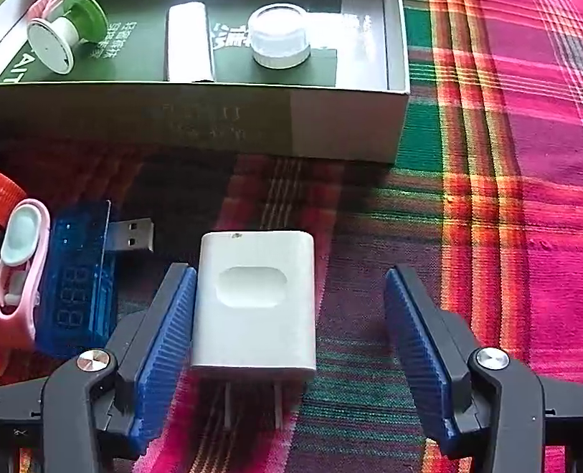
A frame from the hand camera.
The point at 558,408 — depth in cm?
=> 7.1 cm
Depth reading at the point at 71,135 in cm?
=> 16.5 cm
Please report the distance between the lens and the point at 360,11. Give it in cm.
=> 20.3 cm
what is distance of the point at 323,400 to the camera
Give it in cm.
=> 12.0 cm
